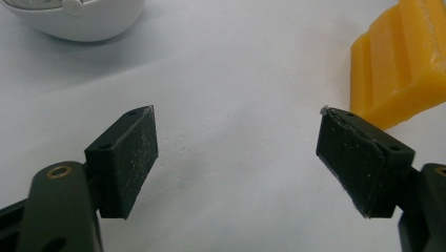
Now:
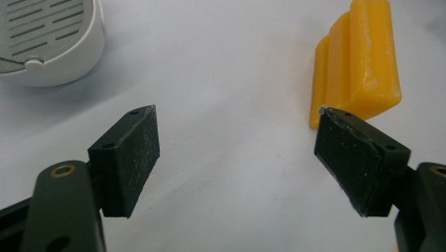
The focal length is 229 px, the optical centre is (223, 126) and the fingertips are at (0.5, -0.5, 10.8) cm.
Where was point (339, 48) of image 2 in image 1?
[387, 39]
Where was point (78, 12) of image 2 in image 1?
out of view
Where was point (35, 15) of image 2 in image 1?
out of view
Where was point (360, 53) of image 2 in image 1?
[421, 36]
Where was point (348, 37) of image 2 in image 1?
[399, 26]
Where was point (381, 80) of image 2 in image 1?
out of view
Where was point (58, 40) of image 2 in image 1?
out of view
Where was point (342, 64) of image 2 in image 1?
[394, 52]
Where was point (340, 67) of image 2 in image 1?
[391, 56]
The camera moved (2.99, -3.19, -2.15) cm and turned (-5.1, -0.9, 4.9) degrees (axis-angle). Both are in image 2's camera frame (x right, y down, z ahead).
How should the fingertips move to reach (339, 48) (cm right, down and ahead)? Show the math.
In image 1: (387, 39)
Lens distortion: small
With the camera's turn undone = (387, 39) rotated by (5.1, 0.9, -4.9) degrees = (390, -1)
Parallax in x = 390 - 339 = 51 px
Pixels from centre = 390 - 223 = 167 px
Depth = (focal length · move right - pixels from centre · move ahead) / parallax = (229 · 2.99 - 167 · (-2.15)) / 51 = (684.71 - (-359.05)) / 51 = 1043.76 / 51 = 20.5 cm
Right of the camera = (x - centre x) · depth / focal length = (339 - 223) · 20.5 / 229 = 10.4 cm
Down from the camera = (y - centre y) · depth / focal length = (48 - 126) · 20.5 / 229 = -7.0 cm
From the fingertips = (right, down, depth) - fingertips = (10.4, -7.0, 20.5) - (0.5, -0.5, 10.8) = (9.9, -6.5, 9.7) cm
If I closed now, would that point be between the fingertips? no
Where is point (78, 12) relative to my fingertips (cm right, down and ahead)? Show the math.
In image 1: out of view, so can't triangulate
Depth by eye ≈ 16.7 cm
Right of the camera ≈ -10.7 cm
Down from the camera ≈ -8.4 cm
From the fingertips = (right, down, depth) - fingertips = (-10.7, -8.4, 16.7) - (0.5, -0.5, 10.8) = (-11.2, -7.9, 5.9) cm
If I closed now, would that point be between the fingertips? no
